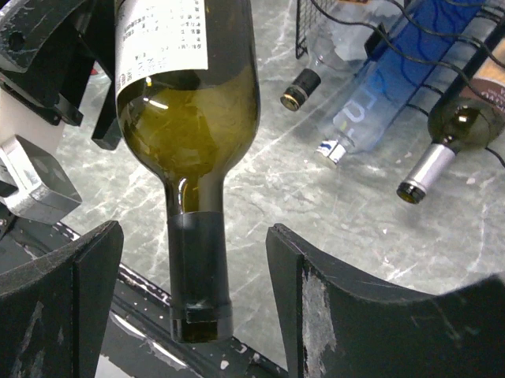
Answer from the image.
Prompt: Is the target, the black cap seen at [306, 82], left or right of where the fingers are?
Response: Right.

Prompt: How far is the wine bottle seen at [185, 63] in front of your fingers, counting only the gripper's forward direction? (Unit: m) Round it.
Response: 0.05 m.

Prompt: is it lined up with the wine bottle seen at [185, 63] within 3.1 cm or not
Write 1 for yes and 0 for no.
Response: 0

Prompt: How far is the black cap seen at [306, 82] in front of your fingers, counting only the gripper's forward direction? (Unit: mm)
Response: 296 mm.

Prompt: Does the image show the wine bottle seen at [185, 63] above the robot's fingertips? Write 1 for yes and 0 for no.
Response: 1.

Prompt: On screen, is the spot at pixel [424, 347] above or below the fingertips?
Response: Below.

